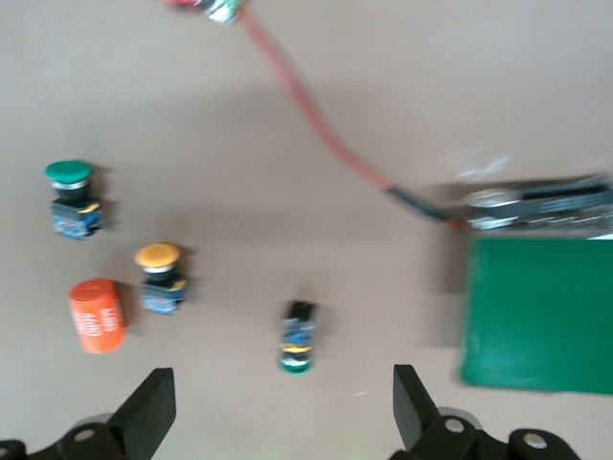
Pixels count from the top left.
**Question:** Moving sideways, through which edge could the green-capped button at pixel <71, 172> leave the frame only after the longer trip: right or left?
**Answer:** Right

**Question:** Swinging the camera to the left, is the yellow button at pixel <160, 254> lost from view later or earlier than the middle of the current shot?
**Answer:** Later

